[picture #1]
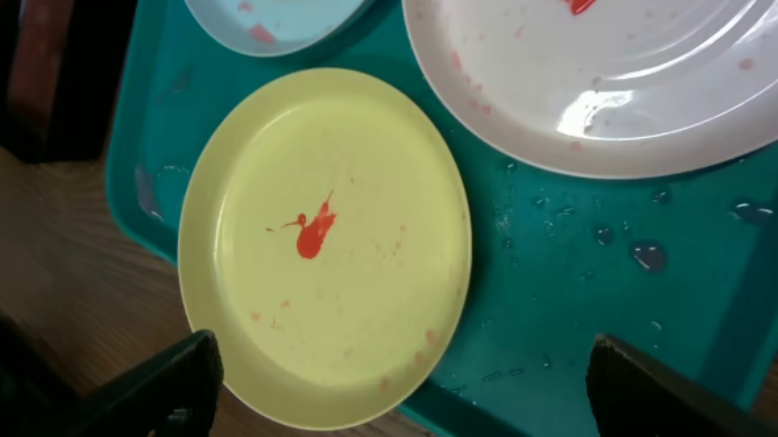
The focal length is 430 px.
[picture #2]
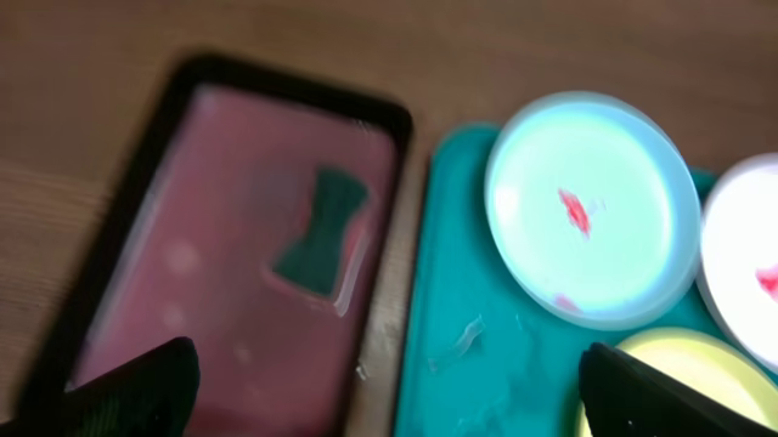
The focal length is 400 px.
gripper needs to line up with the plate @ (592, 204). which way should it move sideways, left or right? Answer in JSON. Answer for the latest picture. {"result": "right"}
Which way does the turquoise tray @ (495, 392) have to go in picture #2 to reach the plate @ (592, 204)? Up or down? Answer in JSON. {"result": "up"}
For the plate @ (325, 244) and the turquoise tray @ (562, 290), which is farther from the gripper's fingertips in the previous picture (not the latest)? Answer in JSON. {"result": "plate"}
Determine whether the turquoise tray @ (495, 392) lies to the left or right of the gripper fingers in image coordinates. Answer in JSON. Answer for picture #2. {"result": "right"}
